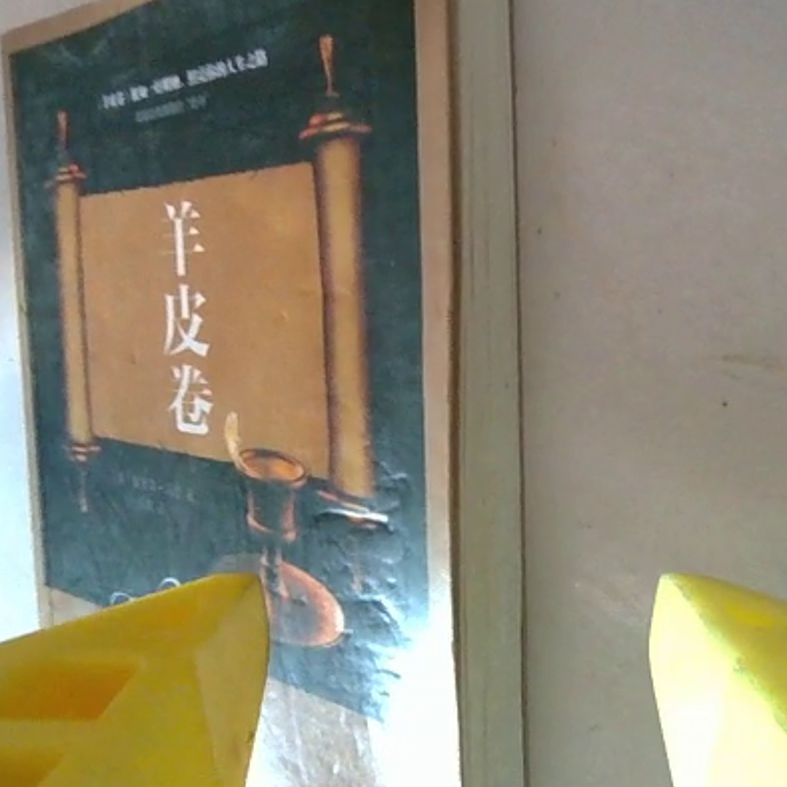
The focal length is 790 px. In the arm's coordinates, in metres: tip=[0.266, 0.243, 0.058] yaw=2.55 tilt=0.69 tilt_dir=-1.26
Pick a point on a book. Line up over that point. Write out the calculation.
Book: at (264, 144)
Going straight down, the gripper lands at: (607, 519)
Error right in the image ≈ -0.062 m
Error up in the image ≈ 0.066 m
Image right, in the arm's axes = (cos(yaw), sin(yaw)) = (cos(2.55), sin(2.55)) = (-0.830, 0.558)
Image up, in the arm's axes = (-sin(yaw), cos(yaw)) = (-0.558, -0.830)
Move = error right · image right + error up · image up = -0.062 · (-0.830, 0.558) + 0.066 · (-0.558, -0.830) = (0.015, -0.089) m
New position = tip + move = (0.266, 0.243) + (0.015, -0.089) = (0.281, 0.154) m
Distance to move = √(0.015² + (-0.089)²) = 0.090 m
Lined up before moving (within 0.02 m)? 0.090 ≥ 0.02, so no
